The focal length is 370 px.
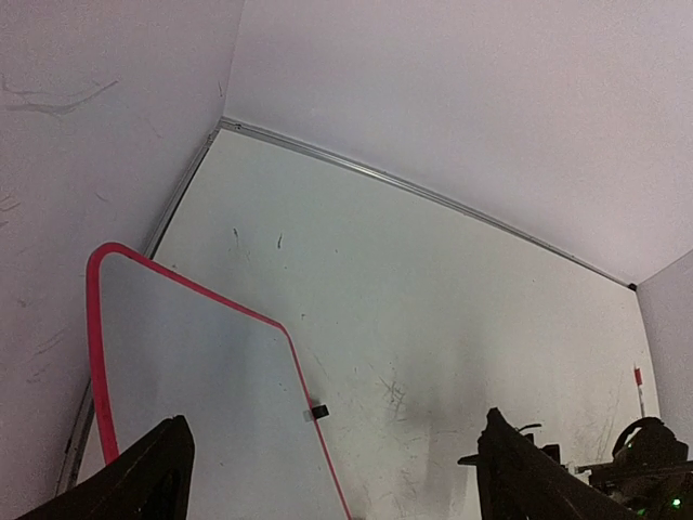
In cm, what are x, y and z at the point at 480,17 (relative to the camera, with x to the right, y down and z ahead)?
(19.9, -32.7, 41.5)

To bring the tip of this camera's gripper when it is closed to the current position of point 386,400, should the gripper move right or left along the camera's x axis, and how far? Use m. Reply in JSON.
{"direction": "right", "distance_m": 0.061}

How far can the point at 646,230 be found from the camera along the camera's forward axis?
0.657m

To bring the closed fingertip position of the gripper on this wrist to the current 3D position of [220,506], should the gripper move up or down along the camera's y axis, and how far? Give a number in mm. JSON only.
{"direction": "down", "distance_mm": 98}

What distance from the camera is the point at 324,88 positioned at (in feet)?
1.825

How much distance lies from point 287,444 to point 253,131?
0.512 m

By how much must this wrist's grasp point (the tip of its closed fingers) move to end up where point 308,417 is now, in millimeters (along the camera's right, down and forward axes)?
(-31, 121, 269)

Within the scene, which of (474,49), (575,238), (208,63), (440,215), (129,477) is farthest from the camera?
(575,238)

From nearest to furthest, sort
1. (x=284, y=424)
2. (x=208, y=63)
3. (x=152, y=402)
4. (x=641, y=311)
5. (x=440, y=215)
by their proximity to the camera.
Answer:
(x=152, y=402) → (x=284, y=424) → (x=208, y=63) → (x=440, y=215) → (x=641, y=311)

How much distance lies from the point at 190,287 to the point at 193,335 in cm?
3.9

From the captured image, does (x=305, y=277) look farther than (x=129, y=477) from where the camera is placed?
Yes

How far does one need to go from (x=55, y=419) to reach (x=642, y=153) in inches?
37.66

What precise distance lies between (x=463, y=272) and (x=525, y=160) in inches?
9.36

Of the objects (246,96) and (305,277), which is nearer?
(305,277)

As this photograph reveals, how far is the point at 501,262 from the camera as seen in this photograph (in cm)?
64.5

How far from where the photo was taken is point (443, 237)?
2.048 ft

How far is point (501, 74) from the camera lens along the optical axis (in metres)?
0.478

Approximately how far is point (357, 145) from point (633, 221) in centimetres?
64.6

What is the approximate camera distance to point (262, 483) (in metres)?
0.229

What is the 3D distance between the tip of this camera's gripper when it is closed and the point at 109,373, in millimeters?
118

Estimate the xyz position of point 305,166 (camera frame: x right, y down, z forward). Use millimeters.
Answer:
(-52, -145, 603)

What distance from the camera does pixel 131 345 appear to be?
0.557ft

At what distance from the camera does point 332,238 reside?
21.36 inches

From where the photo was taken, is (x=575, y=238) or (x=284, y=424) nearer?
(x=284, y=424)

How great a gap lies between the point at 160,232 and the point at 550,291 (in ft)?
2.308

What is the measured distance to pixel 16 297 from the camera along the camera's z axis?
0.616ft

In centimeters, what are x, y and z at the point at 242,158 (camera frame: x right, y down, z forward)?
(-15.2, -15.1, 56.5)
